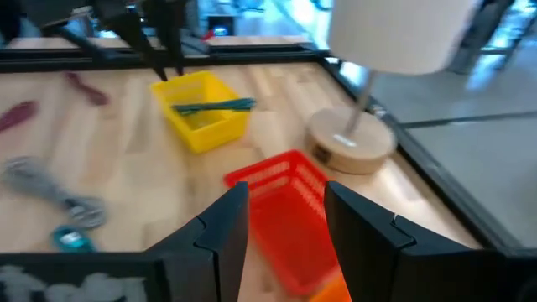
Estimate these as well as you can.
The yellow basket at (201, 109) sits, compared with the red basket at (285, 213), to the left in the photo.
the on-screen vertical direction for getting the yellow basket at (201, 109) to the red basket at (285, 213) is down
